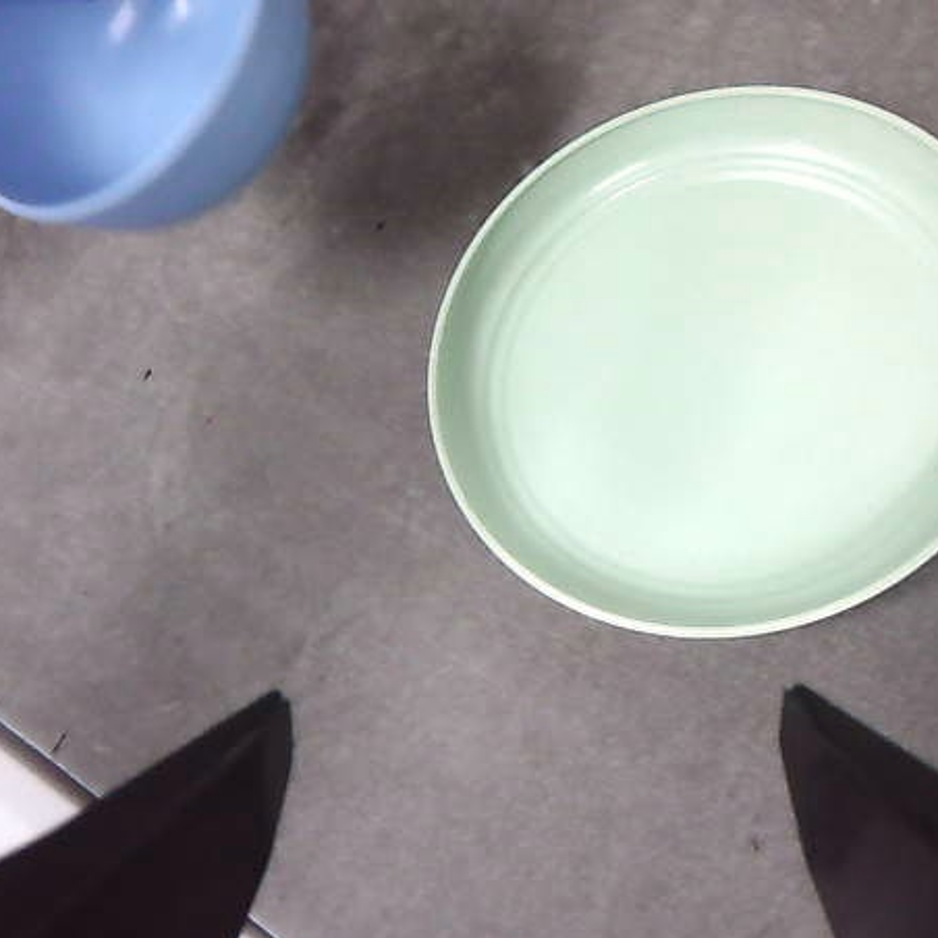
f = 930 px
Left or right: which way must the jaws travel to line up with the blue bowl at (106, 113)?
left

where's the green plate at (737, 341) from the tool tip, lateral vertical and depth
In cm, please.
7.2 cm to the right / 0.2 cm up / 22.9 cm forward

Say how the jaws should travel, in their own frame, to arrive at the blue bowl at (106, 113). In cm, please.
16.4 cm to the left / 7.8 cm up / 28.5 cm forward

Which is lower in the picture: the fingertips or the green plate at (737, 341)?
the fingertips

